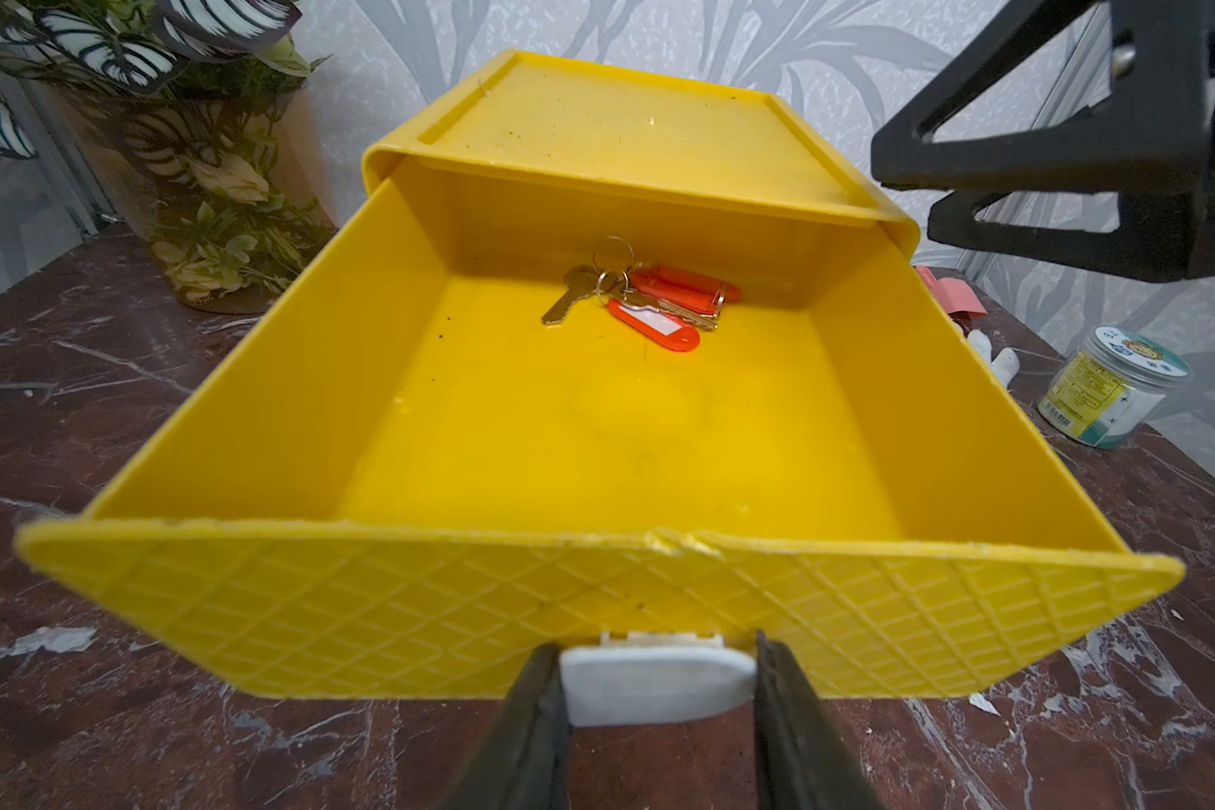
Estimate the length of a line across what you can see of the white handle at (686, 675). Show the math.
Actual span: about 3.4 cm
Edges: (561, 682), (755, 672)
Span in the image = sqrt((755 - 561)^2 + (682 - 672)^2) = 194 px
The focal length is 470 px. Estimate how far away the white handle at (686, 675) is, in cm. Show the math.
Distance from the camera = focal length * actual span / span in the image = 470 * 3.4 / 194 = 8.2 cm
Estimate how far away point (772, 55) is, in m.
0.580
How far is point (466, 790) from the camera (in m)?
0.061
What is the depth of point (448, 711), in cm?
23.5
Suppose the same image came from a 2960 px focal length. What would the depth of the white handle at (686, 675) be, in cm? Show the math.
Distance from the camera = focal length * actual span / span in the image = 2960 * 3.4 / 194 = 51.9 cm
